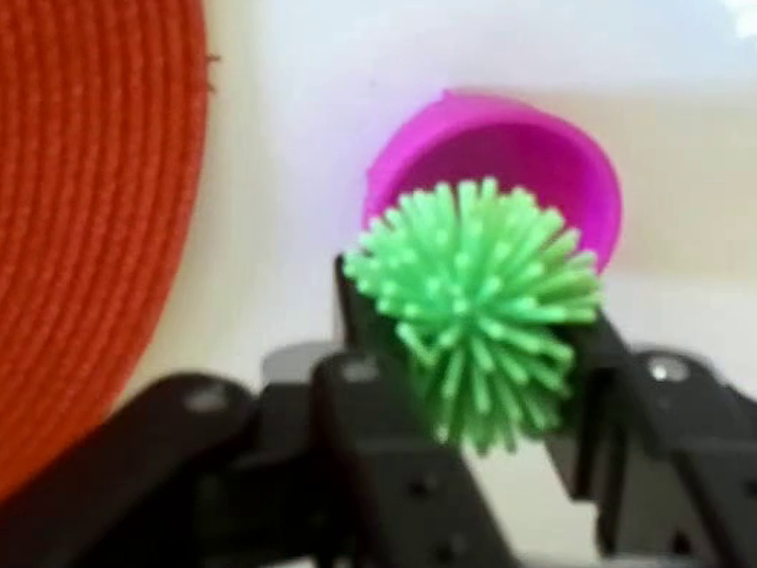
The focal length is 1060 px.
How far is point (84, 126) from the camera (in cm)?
25.9
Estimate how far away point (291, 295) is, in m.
0.288
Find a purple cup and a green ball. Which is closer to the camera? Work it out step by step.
Purple cup: at (546, 168), depth ≈ 25.1 cm
Green ball: at (481, 305), depth ≈ 14.2 cm
Depths: 14.2 < 25.1
Closer: green ball
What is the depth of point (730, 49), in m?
0.266
